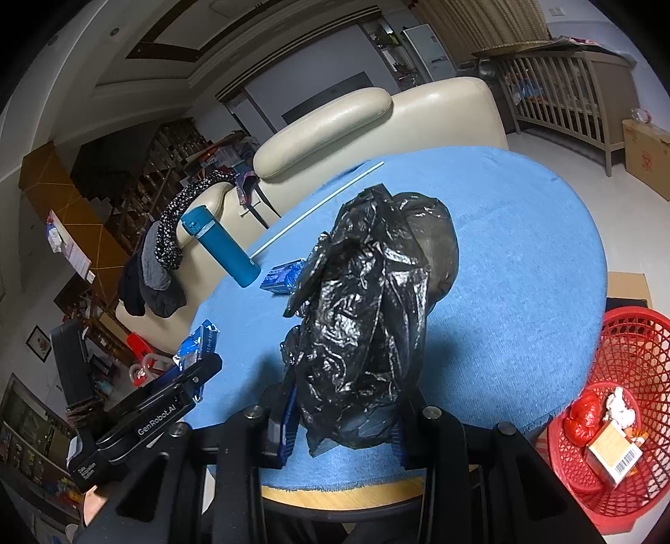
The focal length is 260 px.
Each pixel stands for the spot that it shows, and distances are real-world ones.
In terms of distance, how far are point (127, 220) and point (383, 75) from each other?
14.507 feet

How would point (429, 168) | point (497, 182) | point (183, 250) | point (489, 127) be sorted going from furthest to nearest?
point (183, 250)
point (489, 127)
point (429, 168)
point (497, 182)

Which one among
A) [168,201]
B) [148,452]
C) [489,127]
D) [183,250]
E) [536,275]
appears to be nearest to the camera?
[148,452]

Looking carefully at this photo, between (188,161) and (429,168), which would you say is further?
(188,161)

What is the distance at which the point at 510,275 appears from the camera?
0.773 feet

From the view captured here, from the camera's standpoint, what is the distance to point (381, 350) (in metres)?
0.075

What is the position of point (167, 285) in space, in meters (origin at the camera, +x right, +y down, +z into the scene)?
(-0.828, -0.044, 1.043)

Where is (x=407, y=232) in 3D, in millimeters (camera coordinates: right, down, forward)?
(22, -20, 80)

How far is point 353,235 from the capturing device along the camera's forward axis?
0.082 metres

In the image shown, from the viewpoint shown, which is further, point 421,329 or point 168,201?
point 168,201

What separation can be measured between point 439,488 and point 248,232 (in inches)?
40.74

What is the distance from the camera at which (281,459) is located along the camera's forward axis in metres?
0.065

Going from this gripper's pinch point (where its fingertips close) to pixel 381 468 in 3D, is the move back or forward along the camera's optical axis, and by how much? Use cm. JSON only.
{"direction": "forward", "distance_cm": 4.9}

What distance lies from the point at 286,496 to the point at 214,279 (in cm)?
111.1

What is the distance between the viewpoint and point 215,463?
63mm

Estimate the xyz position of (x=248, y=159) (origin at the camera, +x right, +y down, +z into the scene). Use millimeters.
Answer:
(-1402, -2093, 3420)

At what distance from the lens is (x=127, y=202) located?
210.6 centimetres

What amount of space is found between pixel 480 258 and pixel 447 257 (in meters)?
0.229

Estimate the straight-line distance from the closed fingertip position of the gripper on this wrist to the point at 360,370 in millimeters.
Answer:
57

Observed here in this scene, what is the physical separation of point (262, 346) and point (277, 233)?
0.445m

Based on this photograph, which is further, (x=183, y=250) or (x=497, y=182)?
(x=183, y=250)

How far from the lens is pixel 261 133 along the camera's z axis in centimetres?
384.0

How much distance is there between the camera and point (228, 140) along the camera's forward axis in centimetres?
296.4

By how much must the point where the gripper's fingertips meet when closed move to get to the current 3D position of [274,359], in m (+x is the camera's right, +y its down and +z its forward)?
(-0.092, 0.055, 0.219)

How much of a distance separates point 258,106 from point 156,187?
2.349 meters

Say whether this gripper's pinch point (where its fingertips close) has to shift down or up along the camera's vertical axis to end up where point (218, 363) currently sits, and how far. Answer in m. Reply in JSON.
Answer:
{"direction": "down", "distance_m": 0.026}

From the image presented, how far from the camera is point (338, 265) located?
0.082m
